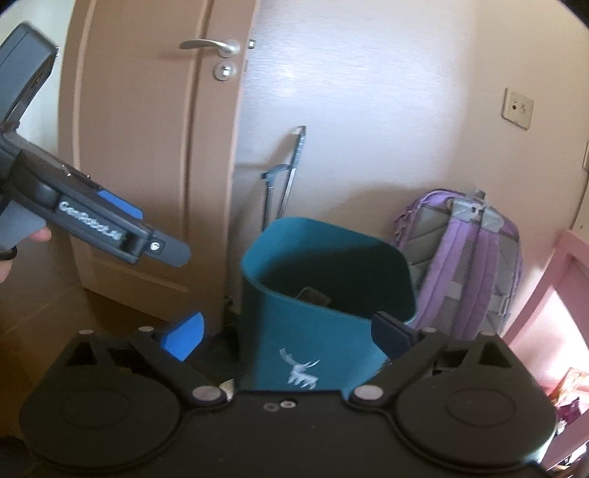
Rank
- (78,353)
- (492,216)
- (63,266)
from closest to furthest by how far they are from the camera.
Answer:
1. (78,353)
2. (492,216)
3. (63,266)

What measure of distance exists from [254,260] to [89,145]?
0.84 m

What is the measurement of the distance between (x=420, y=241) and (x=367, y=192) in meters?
0.20

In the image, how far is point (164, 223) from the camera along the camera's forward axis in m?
0.83

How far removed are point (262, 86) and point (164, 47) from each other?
12.59 inches

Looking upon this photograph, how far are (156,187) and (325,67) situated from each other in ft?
2.00

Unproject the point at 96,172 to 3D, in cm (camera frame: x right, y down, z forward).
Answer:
(-68.2, -27.8, 78.1)

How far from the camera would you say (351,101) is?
60.5 cm

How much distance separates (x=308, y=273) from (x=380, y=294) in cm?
14.2

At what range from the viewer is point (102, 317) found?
98.5 cm

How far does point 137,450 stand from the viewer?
35 millimetres

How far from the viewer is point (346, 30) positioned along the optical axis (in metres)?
0.52

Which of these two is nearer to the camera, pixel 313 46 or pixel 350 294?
pixel 350 294

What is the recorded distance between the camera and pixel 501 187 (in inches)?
20.70

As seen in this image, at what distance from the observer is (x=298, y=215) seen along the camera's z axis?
0.80 m

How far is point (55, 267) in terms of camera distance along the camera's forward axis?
1149 millimetres

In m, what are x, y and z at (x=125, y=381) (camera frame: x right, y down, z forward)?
(-0.041, 0.033, 0.055)

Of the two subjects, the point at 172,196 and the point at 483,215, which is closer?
the point at 483,215

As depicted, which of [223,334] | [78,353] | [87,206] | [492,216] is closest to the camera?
[78,353]

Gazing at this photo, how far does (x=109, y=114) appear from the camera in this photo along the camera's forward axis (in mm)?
673

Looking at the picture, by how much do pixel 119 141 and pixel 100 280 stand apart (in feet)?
2.14

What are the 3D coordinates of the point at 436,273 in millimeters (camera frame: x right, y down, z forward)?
(314, 47, 514)
